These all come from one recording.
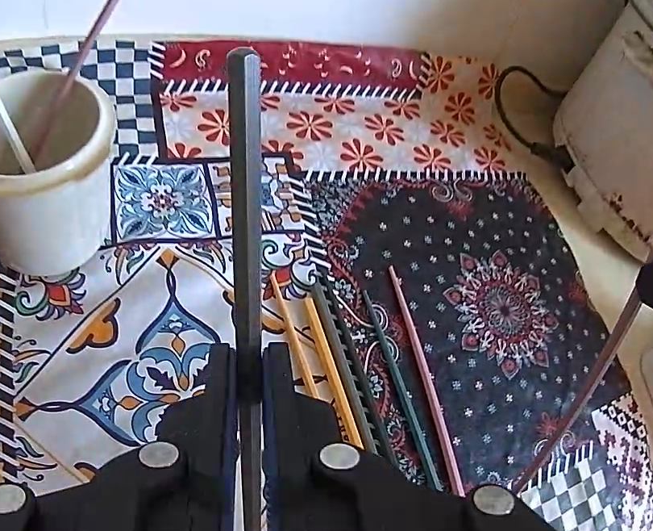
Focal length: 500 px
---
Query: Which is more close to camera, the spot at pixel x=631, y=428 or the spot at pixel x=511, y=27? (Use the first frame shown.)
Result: I'd say the spot at pixel x=631, y=428.
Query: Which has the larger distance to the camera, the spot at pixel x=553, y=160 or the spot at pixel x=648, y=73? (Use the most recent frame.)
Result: The spot at pixel x=553, y=160, it's more distant.
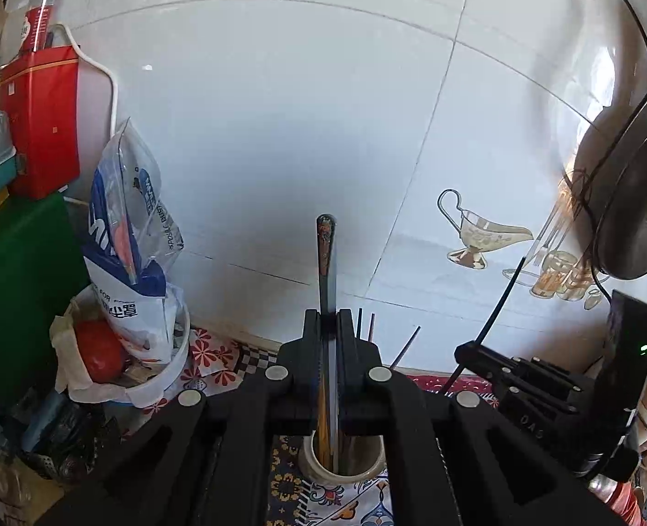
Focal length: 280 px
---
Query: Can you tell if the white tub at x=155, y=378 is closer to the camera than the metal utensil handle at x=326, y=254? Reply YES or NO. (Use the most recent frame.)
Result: NO.
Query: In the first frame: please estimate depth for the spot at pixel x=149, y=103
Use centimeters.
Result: Close to 36.0 cm.
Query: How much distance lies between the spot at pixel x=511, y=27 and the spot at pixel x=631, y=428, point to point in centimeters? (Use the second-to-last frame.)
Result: About 39.5 cm apart.
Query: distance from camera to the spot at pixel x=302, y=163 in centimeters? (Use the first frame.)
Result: Estimated at 37.6 cm.
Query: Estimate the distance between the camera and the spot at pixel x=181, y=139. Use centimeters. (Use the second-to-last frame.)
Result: About 35.4 cm from the camera.
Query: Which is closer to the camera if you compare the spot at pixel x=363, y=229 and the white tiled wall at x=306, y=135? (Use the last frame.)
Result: It looks like the white tiled wall at x=306, y=135 is nearer.
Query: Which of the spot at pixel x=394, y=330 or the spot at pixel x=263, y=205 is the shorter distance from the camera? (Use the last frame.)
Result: The spot at pixel x=263, y=205 is nearer the lens.
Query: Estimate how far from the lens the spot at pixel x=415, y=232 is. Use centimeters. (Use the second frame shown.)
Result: Around 27.8 cm.
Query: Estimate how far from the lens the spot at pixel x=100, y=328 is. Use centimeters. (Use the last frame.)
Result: I'd estimate 24.7 cm.
